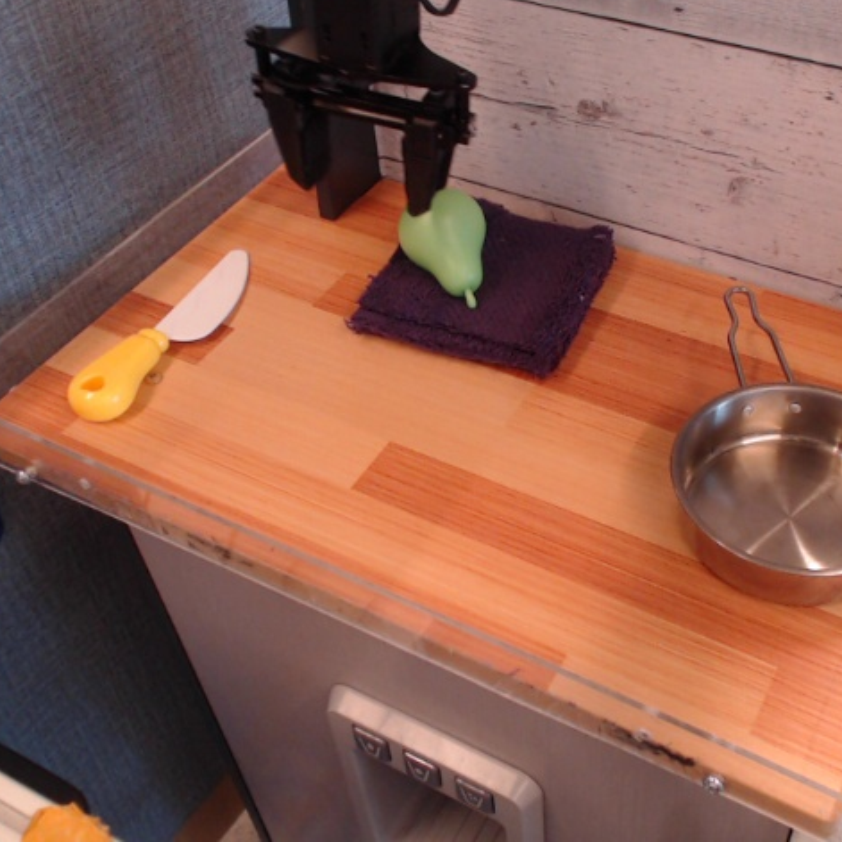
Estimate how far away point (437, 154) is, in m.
0.465
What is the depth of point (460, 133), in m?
0.463
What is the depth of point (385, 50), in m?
0.447
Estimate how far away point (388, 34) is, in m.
0.446
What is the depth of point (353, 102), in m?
0.469
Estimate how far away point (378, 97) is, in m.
0.470
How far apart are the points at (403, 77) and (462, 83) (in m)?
0.024
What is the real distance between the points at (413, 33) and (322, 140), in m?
0.069
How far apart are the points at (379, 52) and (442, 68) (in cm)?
2.7
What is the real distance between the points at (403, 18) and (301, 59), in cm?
4.6
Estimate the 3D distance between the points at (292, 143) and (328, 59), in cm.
4.8
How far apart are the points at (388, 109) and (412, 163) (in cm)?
2.4
